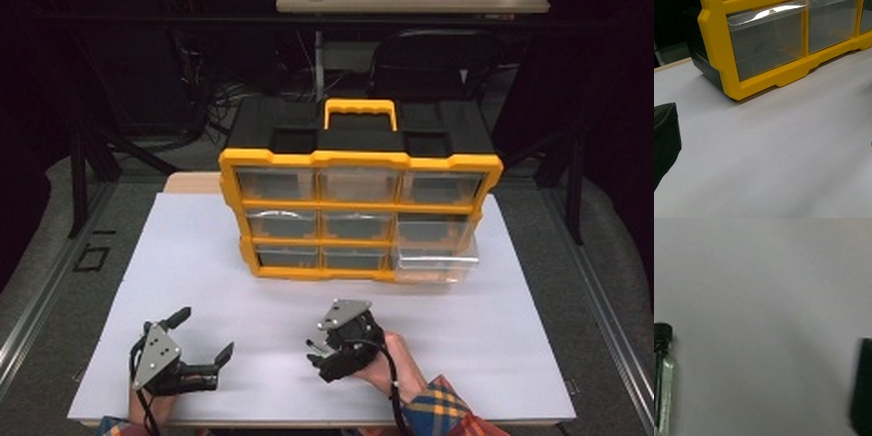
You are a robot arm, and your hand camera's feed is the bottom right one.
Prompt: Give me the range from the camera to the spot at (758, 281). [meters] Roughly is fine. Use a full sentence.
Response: Relative to the camera, the spot at (758, 281) sits at a depth of 0.17 m.

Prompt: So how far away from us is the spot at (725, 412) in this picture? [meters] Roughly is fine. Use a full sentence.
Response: The distance between the lens and the spot at (725, 412) is 0.14 m.

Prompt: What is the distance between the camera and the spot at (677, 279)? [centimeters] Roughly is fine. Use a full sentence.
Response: The spot at (677, 279) has a depth from the camera of 16 cm.

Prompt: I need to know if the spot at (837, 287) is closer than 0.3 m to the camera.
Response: yes

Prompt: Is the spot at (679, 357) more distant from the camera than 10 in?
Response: no

